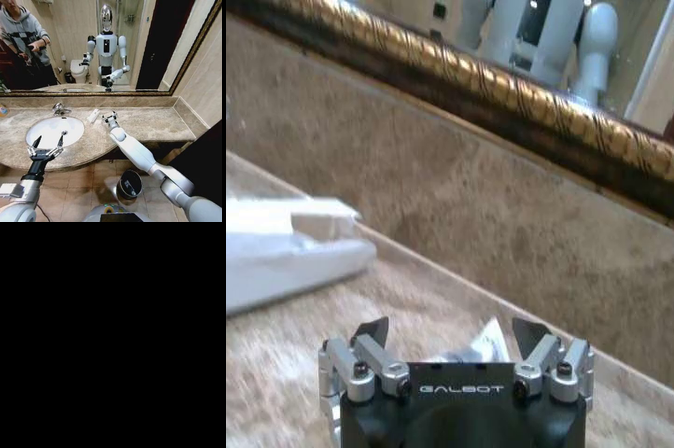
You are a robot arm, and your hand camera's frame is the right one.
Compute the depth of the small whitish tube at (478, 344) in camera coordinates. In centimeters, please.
26.6 centimeters
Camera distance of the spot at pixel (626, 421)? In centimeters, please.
26.0 centimeters
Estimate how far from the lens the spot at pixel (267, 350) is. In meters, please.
0.195 meters
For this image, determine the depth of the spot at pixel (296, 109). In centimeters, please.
35.3 centimeters
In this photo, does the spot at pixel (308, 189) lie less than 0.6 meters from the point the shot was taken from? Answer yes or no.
yes
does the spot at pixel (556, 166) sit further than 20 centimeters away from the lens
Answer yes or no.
yes
